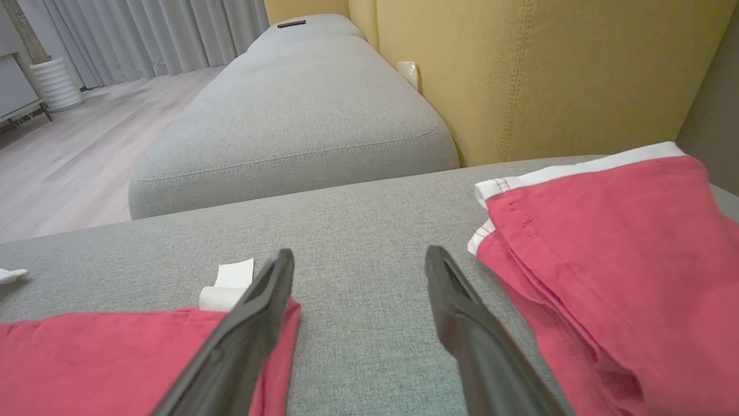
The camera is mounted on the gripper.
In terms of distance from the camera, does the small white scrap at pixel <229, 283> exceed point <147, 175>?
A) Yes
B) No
B
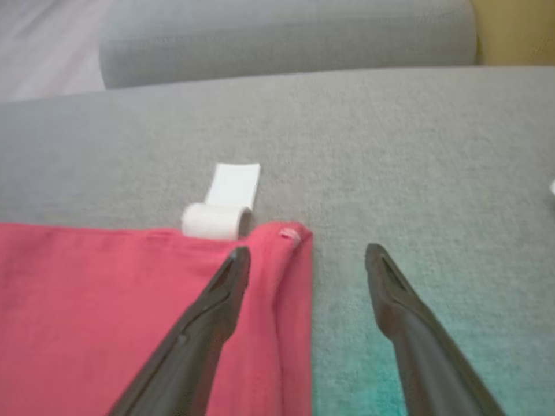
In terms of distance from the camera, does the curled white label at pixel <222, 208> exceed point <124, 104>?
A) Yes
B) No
B
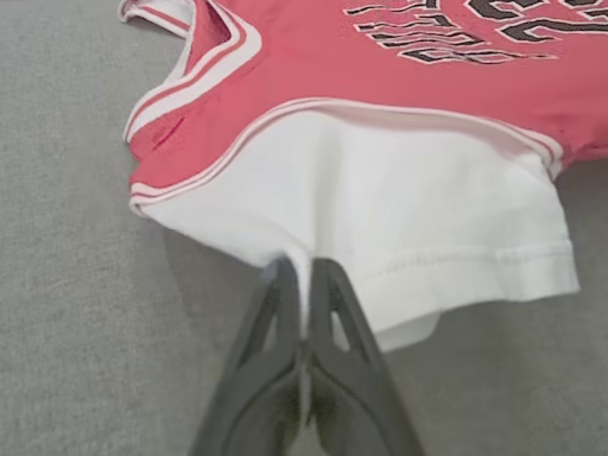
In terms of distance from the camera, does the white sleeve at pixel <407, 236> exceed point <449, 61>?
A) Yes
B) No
B
